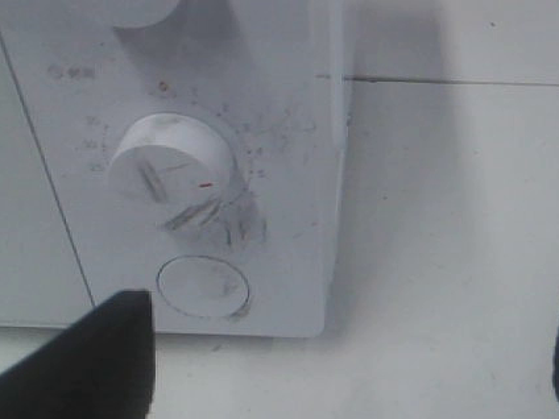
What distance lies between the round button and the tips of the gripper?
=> Something like 14.9 cm.
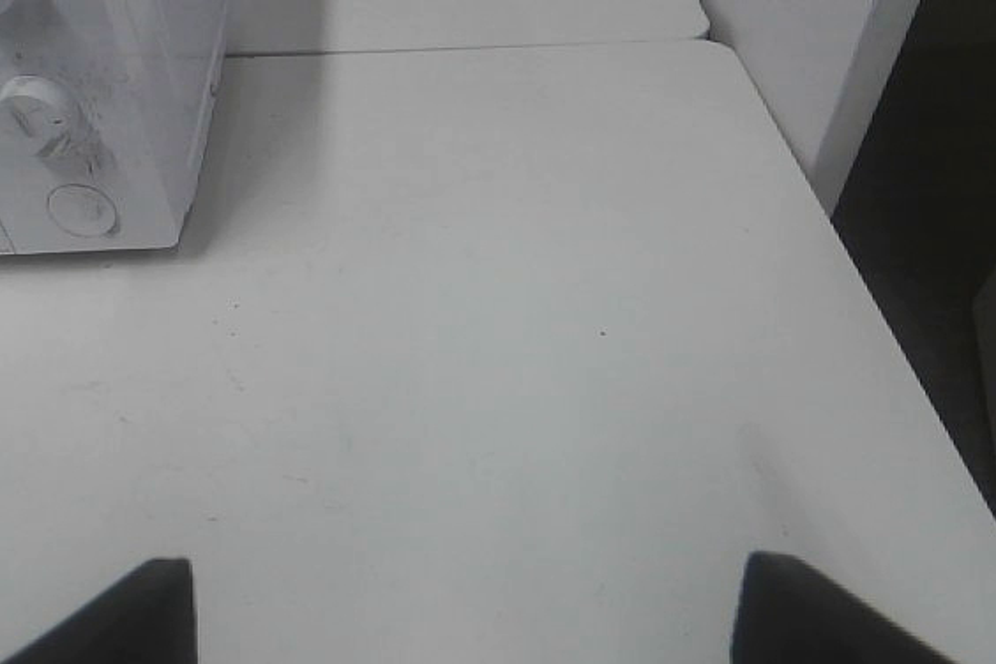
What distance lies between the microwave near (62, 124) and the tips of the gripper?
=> Something like 40.1 cm.
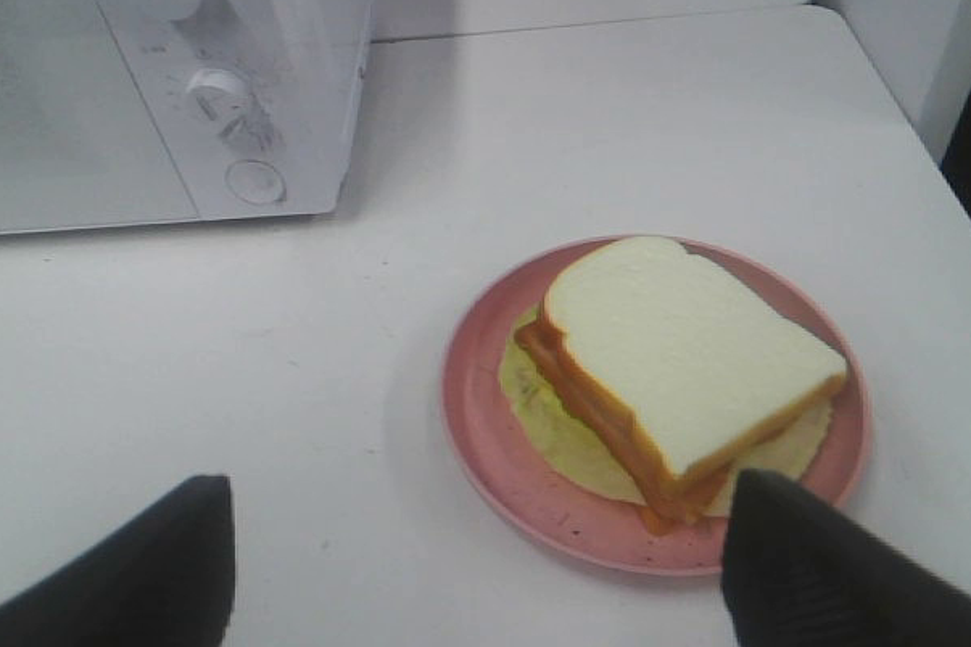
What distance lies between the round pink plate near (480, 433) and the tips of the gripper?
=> Something like 31.0 cm.
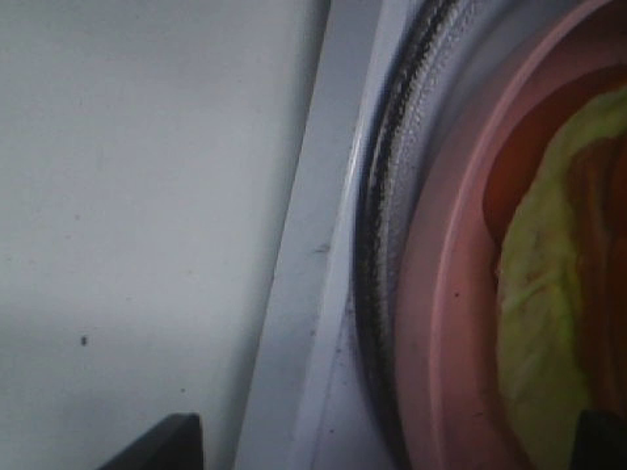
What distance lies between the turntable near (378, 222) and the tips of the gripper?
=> Something like 7.7 cm.
